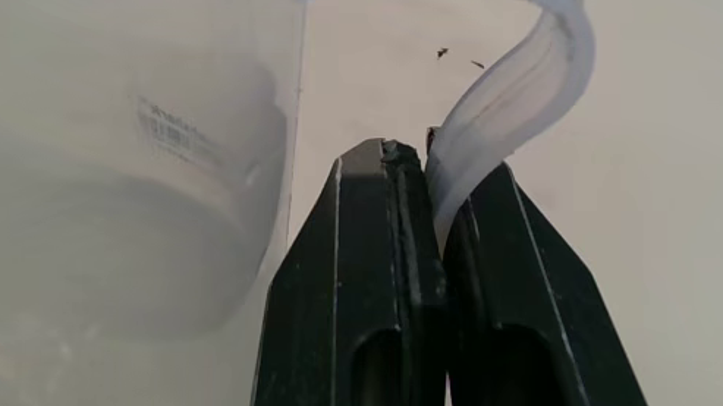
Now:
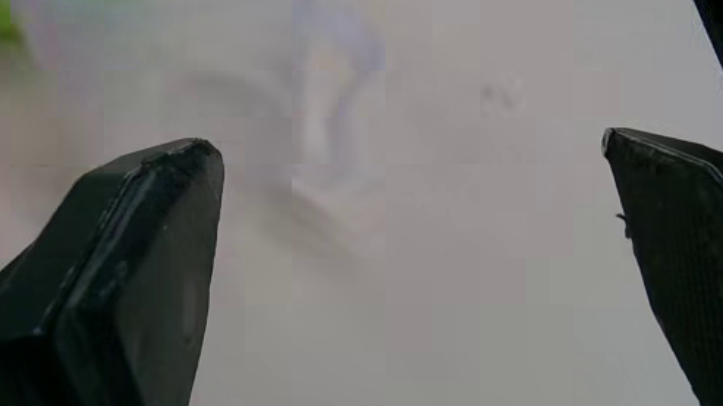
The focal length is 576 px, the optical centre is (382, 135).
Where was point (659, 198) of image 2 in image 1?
on the gripper
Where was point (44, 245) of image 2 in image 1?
on the gripper
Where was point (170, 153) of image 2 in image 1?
on the gripper
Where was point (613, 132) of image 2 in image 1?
on the gripper
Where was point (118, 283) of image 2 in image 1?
on the gripper
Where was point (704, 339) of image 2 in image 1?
on the gripper
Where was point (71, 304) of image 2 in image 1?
on the gripper
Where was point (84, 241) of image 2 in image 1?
on the gripper
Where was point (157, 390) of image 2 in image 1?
on the gripper
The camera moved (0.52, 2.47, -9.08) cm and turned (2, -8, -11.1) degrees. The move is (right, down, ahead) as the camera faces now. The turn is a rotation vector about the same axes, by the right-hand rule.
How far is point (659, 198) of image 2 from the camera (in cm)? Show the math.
Match in image 1: it moves with the camera, so can't triangulate
Estimated depth: about 8.2 cm
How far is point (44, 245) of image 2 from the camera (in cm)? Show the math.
Match in image 1: it moves with the camera, so can't triangulate
Estimated depth: about 6.1 cm
